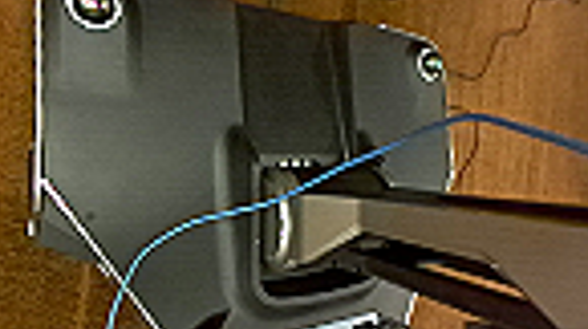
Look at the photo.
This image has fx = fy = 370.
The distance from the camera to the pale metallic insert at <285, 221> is 0.40 meters.
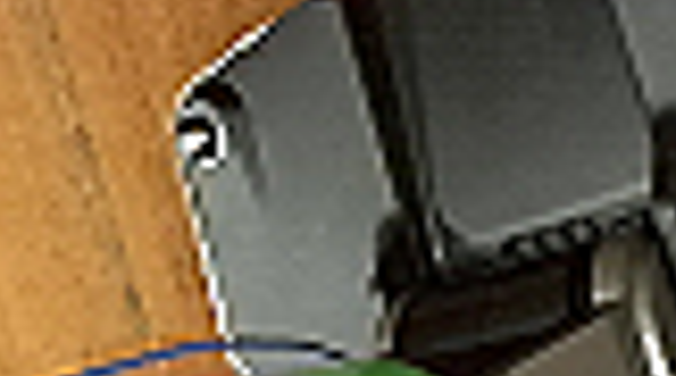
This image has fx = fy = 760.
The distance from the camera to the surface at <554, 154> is 0.49 meters.
